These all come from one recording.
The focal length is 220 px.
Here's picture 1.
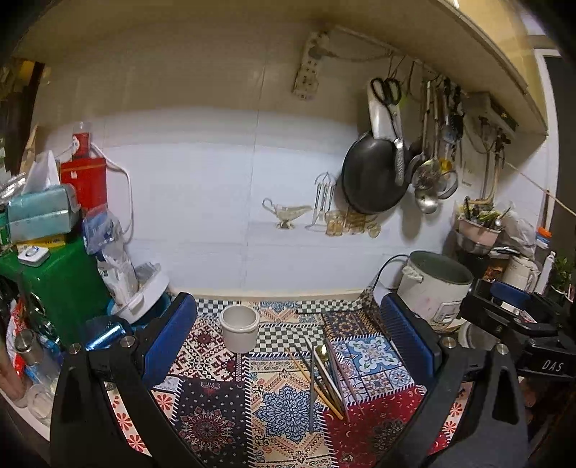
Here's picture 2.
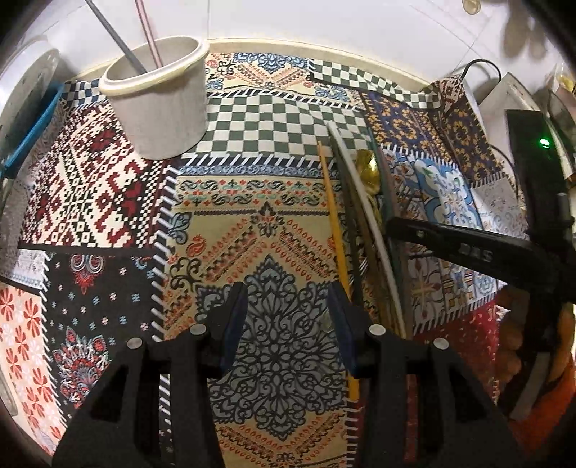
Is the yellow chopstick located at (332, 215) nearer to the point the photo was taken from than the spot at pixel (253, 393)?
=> No
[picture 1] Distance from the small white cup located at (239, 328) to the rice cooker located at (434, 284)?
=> They're about 530 mm apart.
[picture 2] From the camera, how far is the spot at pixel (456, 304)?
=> The spot at pixel (456, 304) sits about 178 mm away.
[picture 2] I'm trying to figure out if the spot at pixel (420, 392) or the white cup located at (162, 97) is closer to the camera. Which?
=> It's the spot at pixel (420, 392).
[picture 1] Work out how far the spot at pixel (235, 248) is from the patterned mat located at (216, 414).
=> Straight line: 420 mm.
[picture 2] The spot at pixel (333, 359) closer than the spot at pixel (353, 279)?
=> Yes
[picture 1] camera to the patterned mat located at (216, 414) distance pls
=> The camera is 301 mm from the patterned mat located at (216, 414).
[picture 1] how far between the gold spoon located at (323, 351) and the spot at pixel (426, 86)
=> Somewhere around 788 mm.
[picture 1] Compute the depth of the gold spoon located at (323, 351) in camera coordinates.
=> Estimated at 496 mm.
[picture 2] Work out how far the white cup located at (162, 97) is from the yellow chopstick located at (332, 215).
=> Close to 165 mm.
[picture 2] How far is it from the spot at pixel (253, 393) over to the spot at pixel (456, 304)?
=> 216 mm
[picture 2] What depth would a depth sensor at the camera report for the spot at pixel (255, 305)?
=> Around 149 mm.
